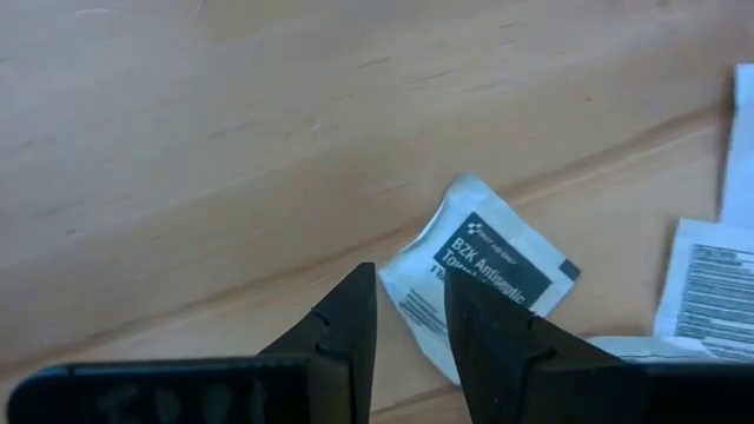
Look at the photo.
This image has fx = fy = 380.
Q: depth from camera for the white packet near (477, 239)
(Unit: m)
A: 0.13 metres
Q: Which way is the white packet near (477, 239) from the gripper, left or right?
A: Right
